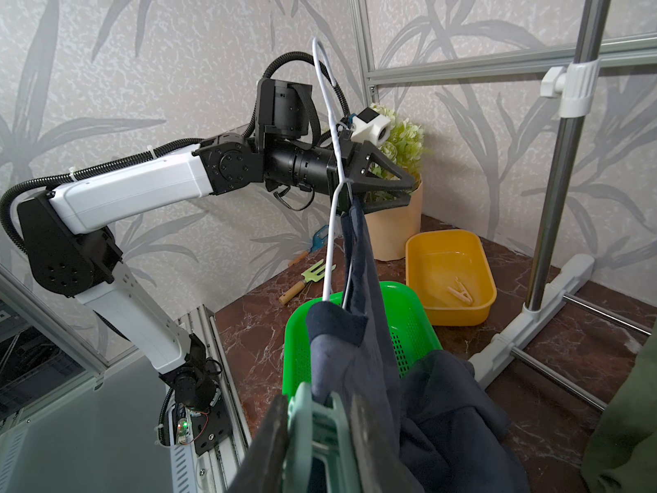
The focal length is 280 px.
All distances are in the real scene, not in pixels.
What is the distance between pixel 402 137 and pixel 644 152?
39.9 centimetres

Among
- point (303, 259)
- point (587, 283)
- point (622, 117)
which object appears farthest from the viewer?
point (303, 259)

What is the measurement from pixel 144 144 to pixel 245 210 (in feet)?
0.94

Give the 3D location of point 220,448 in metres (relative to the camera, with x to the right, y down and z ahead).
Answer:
(-0.202, 0.349, 0.504)

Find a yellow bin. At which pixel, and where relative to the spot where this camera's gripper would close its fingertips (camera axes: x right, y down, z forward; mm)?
(482, 273), offset (336, 4, 522)

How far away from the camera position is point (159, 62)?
0.59m

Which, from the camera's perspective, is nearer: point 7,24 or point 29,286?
point 7,24

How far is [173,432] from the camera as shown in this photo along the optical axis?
0.54m

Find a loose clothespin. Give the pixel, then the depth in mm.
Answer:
(461,294), 614 mm

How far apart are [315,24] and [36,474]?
1.15 metres

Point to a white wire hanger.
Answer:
[331, 238]

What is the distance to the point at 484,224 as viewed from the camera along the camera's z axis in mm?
762

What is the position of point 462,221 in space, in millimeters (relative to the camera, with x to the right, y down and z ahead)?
(384, -68, 818)

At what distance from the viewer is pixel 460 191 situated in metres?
0.78

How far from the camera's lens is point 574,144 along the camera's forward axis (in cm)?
34.1

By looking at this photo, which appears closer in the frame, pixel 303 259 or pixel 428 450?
pixel 428 450

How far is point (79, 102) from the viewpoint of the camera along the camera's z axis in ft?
1.78

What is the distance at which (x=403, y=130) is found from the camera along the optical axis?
2.208ft

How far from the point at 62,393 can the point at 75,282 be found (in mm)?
613

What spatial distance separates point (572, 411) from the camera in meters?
0.42
